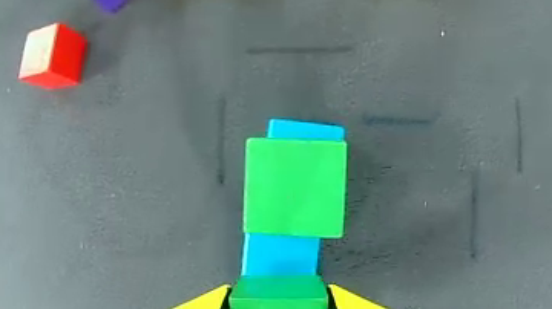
closer to camera: the green cube seen at (296, 176) or the red cube seen at (54, 46)?

The green cube

Jaw opening for the green cube seen at (296, 176), in mm?

30 millimetres

Taking depth into account, what's the distance between the green cube seen at (296, 176) and the red cube seen at (54, 46), in mm?

153 millimetres

